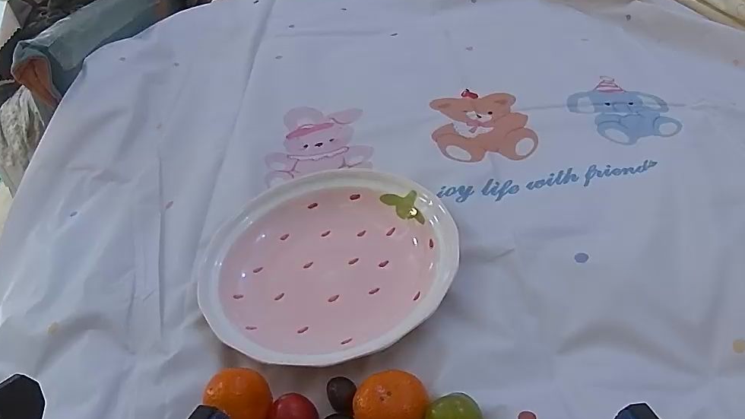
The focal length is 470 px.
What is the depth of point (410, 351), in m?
0.29
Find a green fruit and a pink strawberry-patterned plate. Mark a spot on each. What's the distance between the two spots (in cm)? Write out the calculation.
Green fruit: pixel (451, 417), depth ≈ 23.9 cm
Pink strawberry-patterned plate: pixel (333, 263), depth ≈ 36.5 cm
Difference across the image ≈ 12.0 cm
Depth difference = 36.5 - 23.9 = 12.6 cm
Total distance = sqrt(difference across the image^2 + depth difference^2) = sqrt(12.0^2 + 12.6^2) = 17.4 cm
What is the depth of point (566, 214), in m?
0.36
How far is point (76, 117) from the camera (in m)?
0.45
